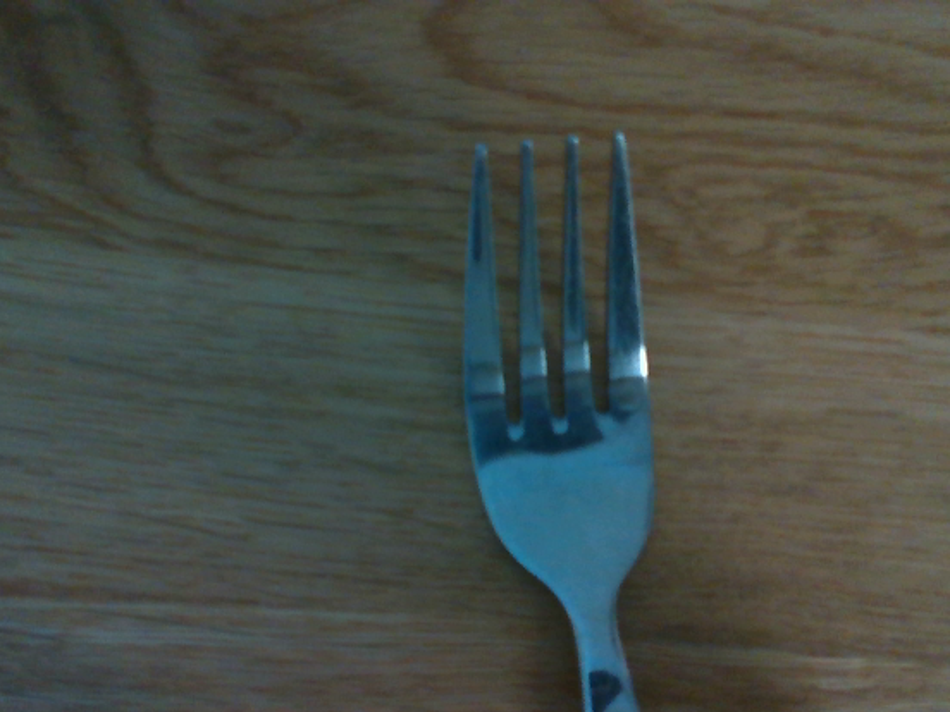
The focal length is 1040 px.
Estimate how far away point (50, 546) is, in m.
0.15
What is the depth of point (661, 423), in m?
0.16
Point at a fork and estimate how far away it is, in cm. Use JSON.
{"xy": [565, 480], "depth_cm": 15.5}
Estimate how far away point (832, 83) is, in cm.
17.0
